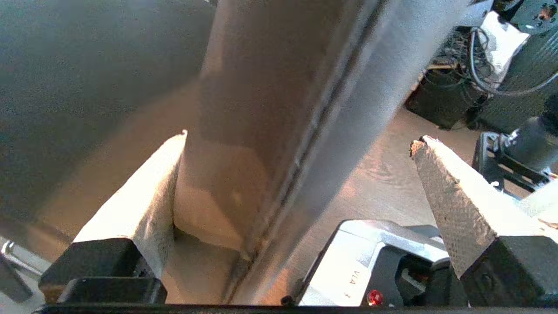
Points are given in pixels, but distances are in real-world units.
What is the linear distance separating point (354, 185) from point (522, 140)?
63.4 cm

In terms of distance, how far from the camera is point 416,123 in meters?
1.576

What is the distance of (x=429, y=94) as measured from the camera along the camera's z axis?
1.430m

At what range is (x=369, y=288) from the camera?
538 mm

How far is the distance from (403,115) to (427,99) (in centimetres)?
15.8

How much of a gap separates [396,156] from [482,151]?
79.6 centimetres

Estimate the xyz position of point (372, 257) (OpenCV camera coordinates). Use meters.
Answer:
(0.190, 0.199, 0.577)

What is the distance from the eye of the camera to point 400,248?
596mm

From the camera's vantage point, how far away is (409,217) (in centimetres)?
107.6

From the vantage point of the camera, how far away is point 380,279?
0.556 metres

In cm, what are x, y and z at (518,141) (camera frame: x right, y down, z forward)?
(43.3, -3.5, 50.8)

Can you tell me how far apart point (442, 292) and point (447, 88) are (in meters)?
1.224

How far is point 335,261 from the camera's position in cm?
55.8

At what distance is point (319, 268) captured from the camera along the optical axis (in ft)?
1.787

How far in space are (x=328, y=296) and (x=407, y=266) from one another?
20.0cm

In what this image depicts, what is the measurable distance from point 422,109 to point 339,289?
1.272 metres

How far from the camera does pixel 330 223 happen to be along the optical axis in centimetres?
94.9

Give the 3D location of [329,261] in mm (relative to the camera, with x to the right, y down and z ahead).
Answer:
(98, 199, 556)
